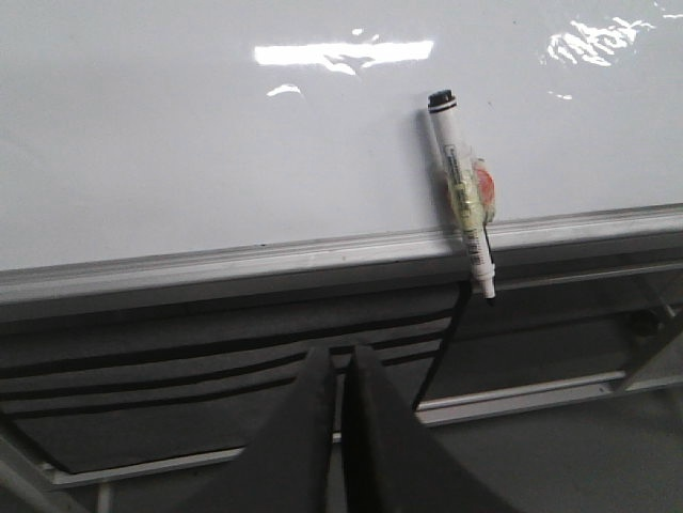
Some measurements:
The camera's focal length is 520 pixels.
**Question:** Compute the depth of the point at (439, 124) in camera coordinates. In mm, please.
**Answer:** 286 mm from the camera.

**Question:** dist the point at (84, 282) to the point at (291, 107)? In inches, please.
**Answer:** Approximately 5.8 in.

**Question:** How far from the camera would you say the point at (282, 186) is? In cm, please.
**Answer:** Estimated at 29.8 cm.

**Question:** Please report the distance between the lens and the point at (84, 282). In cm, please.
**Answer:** Maybe 28.9 cm.

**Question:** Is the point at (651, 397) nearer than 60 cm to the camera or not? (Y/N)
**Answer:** N.

